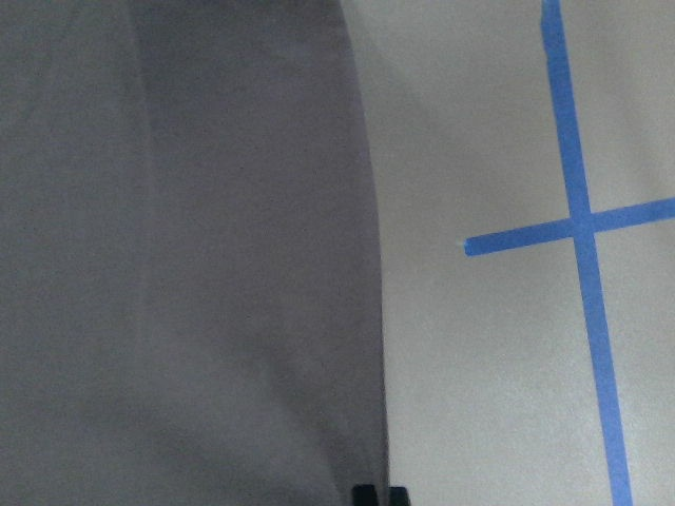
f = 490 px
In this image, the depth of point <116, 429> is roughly 26.5 centimetres.
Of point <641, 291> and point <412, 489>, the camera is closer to point <641, 291>.
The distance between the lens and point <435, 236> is 25.9 centimetres.
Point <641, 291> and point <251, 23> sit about 24.2 centimetres from each other.
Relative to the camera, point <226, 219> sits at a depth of 25.8 centimetres.
